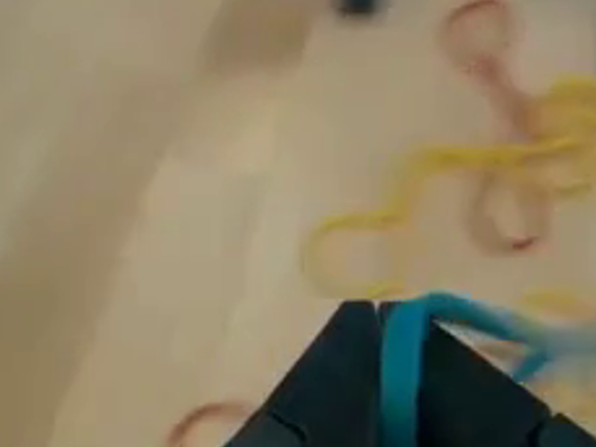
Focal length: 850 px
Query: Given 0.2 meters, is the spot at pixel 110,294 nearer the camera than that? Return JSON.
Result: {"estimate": false}
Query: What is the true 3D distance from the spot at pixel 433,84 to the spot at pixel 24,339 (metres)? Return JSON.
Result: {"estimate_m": 0.218}
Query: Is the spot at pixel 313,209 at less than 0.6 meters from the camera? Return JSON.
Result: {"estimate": true}
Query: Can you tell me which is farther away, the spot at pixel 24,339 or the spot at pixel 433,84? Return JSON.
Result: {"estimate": "spot at pixel 433,84"}
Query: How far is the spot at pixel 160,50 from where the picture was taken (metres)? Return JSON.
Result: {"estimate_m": 0.405}
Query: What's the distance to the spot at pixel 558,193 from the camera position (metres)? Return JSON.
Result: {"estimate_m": 0.369}
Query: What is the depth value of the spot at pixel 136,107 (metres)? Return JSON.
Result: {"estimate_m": 0.384}
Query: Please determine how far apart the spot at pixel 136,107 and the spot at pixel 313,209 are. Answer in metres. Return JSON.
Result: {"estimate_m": 0.097}
